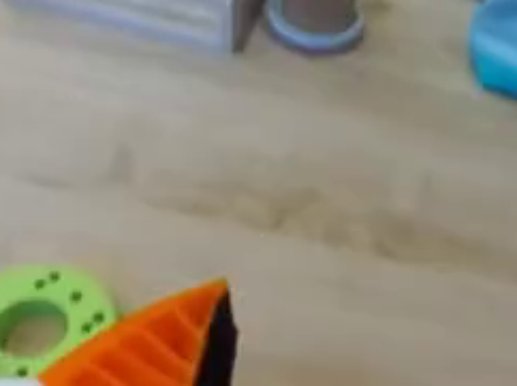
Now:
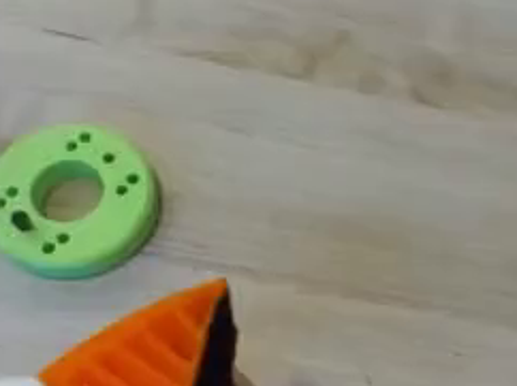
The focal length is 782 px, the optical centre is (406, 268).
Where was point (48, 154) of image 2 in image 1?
[14, 291]
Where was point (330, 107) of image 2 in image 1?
[297, 257]
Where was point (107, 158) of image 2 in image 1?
[75, 297]
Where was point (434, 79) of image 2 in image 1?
[397, 235]
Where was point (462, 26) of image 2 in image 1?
[423, 189]
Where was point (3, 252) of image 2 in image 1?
out of view
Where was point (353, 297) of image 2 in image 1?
out of view
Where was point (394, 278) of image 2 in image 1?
out of view
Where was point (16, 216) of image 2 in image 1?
out of view
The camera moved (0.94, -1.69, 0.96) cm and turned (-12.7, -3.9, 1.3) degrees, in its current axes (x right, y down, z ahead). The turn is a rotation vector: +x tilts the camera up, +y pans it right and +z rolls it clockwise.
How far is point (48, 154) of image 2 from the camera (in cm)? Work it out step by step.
In image 1: (14, 291)
Lens distortion: small
With the camera's turn undone = (14, 291) rotated by (12.7, 3.9, -1.3) degrees = (71, 126)
Disparity in y = 126 − 154 = -28 px
Pixels from centre = 126 − 268 = -142 px
Depth = (focal length × move down − pixels from centre × move ahead) ÷ disparity = (782 × (-1.69) − (-142) × 0.96) ÷ (-28) = (-1321.58 − (-136.32)) ÷ (-28) = -1185.26 ÷ (-28) = 42.3 cm
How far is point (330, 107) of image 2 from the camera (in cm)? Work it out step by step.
In image 1: (297, 257)
Lens distortion: small
With the camera's turn undone = (297, 257) rotated by (12.7, 3.9, -1.3) degrees = (347, 83)
Disparity in y = 83 − 107 = -24 px
Pixels from centre = 83 − 268 = -185 px
Depth = (focal length × move down − pixels from centre × move ahead) ÷ disparity = (782 × (-1.69) − (-185) × 0.96) ÷ (-24) = (-1321.58 − (-177.6)) ÷ (-24) = -1143.98 ÷ (-24) = 47.7 cm
